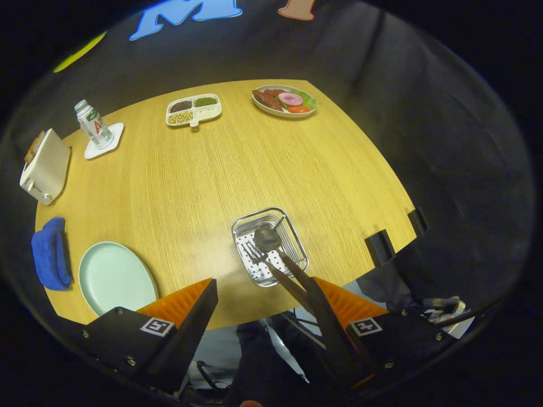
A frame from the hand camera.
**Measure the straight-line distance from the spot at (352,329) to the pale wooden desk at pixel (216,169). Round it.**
0.38 metres

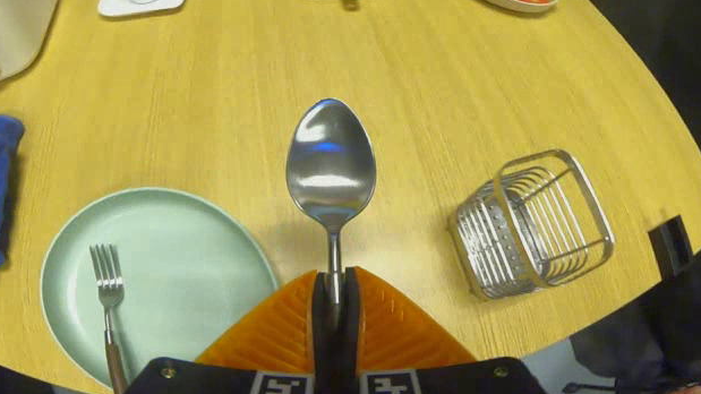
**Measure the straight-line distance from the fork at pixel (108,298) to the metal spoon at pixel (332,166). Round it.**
0.22 metres

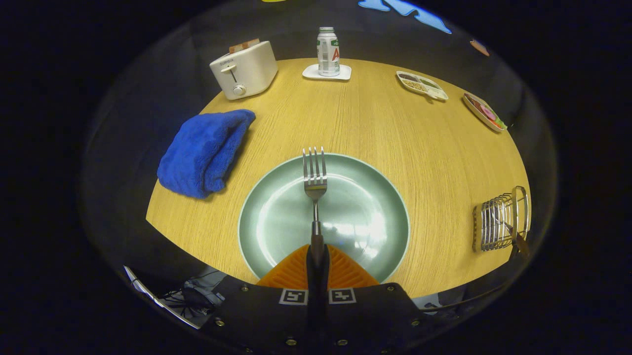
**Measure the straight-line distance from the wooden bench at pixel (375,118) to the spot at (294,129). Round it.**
0.15 metres

